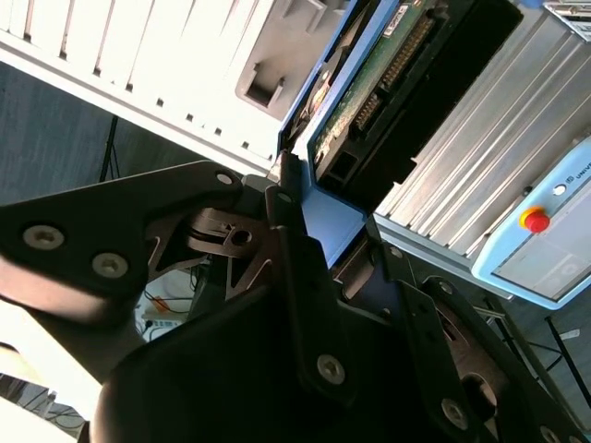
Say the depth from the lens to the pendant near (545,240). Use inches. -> 21.3 inches.
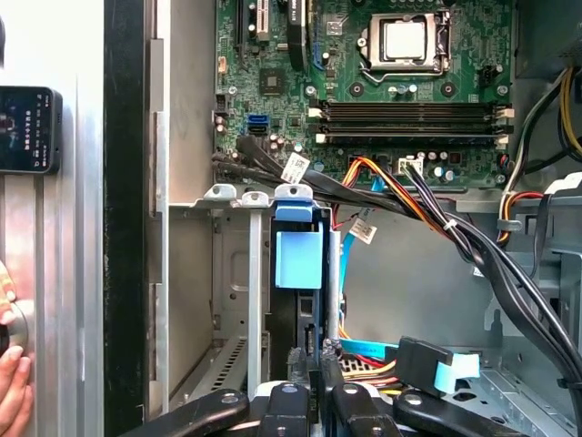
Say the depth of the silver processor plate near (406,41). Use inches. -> 11.5 inches.
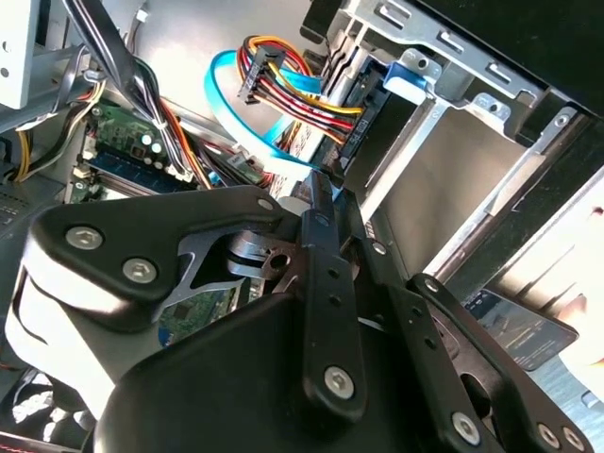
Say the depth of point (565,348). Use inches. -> 18.0 inches.
